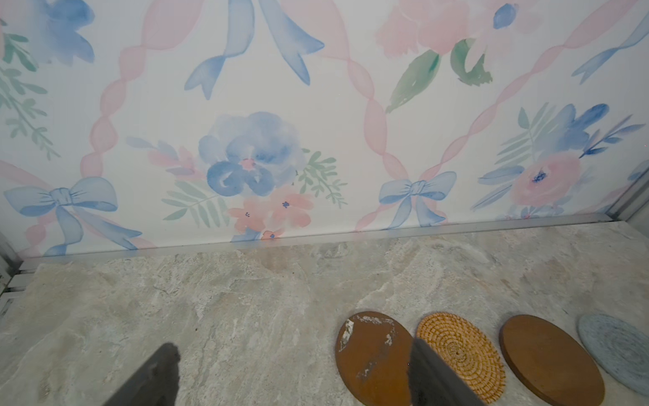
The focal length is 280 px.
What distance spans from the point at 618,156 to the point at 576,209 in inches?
4.90

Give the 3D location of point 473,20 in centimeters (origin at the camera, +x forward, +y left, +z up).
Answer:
(37.4, -18.2, 21.3)

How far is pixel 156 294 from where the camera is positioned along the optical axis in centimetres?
38.5

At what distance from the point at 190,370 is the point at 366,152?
0.37m

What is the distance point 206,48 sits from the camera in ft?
1.00

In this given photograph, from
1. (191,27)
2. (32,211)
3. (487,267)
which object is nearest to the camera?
(191,27)

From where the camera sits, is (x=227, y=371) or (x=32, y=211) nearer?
(x=227, y=371)

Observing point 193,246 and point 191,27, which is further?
point 193,246

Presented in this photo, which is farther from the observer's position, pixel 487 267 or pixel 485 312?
pixel 487 267

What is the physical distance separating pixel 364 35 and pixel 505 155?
0.35 metres

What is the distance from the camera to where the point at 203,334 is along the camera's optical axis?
1.180 ft

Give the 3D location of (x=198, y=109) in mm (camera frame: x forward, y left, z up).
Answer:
(343, 164, 113)

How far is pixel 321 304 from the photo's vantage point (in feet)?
1.38

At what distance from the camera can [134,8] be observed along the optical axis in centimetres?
26.3

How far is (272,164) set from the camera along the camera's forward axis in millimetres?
423

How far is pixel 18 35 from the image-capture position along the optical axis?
0.812ft

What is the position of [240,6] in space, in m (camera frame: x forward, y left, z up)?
(0.290, 0.091, 0.199)

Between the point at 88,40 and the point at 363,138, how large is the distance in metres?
0.36

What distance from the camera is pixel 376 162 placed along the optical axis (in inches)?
18.70

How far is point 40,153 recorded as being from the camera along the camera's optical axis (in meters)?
0.32

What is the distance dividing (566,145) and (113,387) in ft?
2.54

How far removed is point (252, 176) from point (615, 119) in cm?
62.6

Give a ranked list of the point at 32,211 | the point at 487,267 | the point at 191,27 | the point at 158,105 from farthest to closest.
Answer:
the point at 487,267 > the point at 32,211 > the point at 158,105 > the point at 191,27
